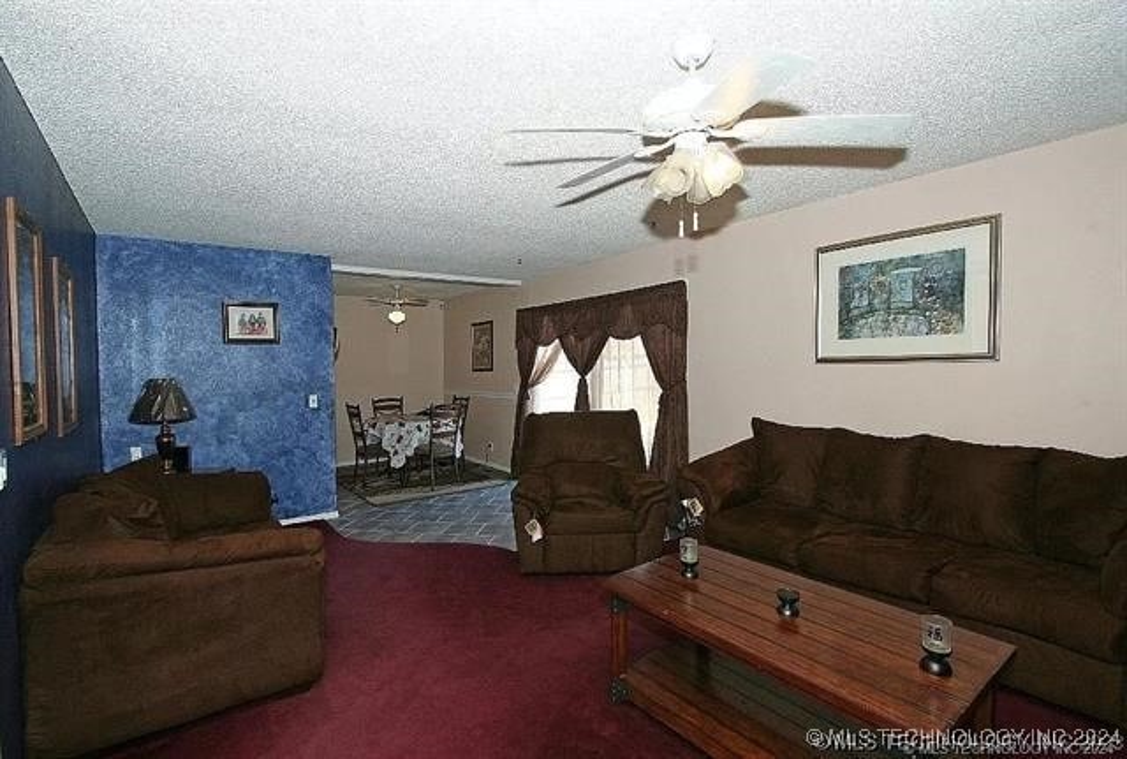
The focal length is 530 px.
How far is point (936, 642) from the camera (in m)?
1.674
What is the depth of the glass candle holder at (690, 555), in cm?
249.4
